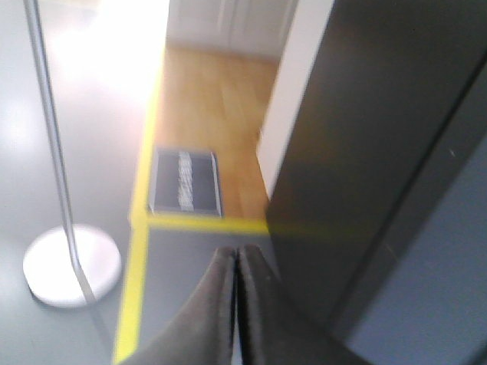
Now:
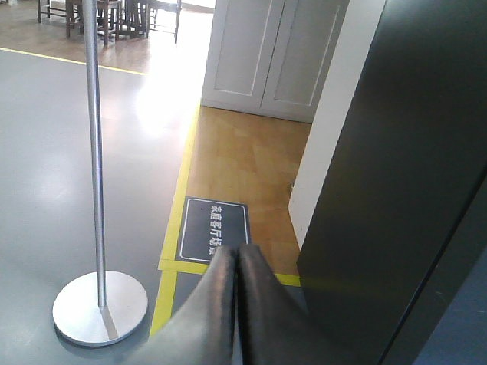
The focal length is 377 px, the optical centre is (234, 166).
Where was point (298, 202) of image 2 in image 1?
[267, 148]
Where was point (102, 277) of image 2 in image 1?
[71, 236]
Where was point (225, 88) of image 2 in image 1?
[190, 22]
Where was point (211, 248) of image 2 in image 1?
[181, 199]
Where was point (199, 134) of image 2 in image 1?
[164, 75]
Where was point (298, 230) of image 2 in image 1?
[267, 177]
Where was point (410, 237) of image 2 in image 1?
[369, 196]
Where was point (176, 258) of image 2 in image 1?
[147, 211]
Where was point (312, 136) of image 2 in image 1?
[280, 81]
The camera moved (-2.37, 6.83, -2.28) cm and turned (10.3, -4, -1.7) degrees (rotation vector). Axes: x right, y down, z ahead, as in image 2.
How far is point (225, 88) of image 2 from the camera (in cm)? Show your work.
In image 1: (190, 22)
Lens distortion: small
With the camera's turn undone = (190, 22) rotated by (-10.3, 4, 1.7) degrees = (221, 95)
Parallax in y = 95 - 88 = 7 px, too small to triangulate
Depth by eye ≈ 302.7 cm
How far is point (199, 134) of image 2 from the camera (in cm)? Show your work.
In image 1: (164, 75)
Lens distortion: small
With the camera's turn undone = (164, 75) rotated by (-10.3, 4, 1.7) degrees = (194, 143)
Parallax in y = 143 - 134 = 9 px, too small to triangulate
Depth by eye ≈ 254.4 cm
